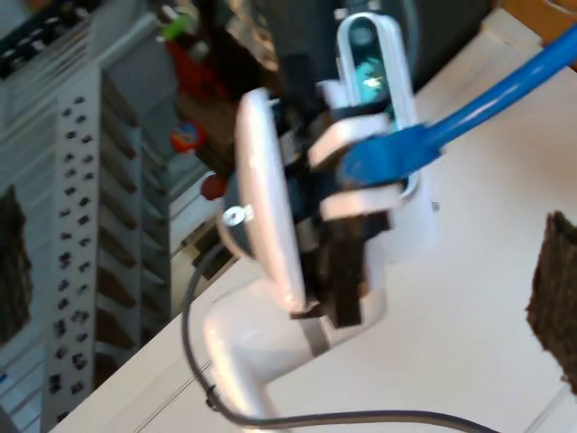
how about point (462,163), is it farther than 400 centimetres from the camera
No.

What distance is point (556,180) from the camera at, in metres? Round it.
Estimated at 1.61 metres.

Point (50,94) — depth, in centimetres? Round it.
Maybe 358 centimetres.

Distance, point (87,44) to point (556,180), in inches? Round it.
115 inches

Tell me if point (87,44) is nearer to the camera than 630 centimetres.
Yes.

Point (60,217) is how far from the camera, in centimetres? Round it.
Roughly 336 centimetres from the viewpoint.

